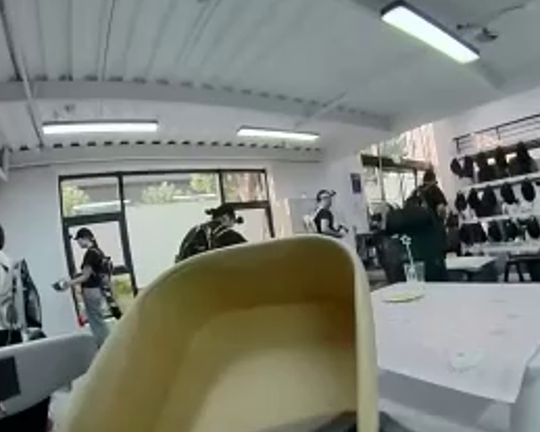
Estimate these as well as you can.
**Question:** Camera distance of the surface at column 495, row 11? Roughly is fine. Spell it out.
**Answer:** Eight feet

**Question:** If you stretched a string from the surface at column 495, row 11 straight to the surface at column 105, row 69, how long would it be? Roughly is fine. Spell it out.
**Answer:** Thirteen feet

**Question:** Let me know the depth of the surface at column 76, row 220. Roughly is fine. Spell it out.
**Answer:** Sixteen feet

**Question:** What distance is the surface at column 105, row 69 from the camera at? Roughly is fine. Spell it out.
**Answer:** Ten feet

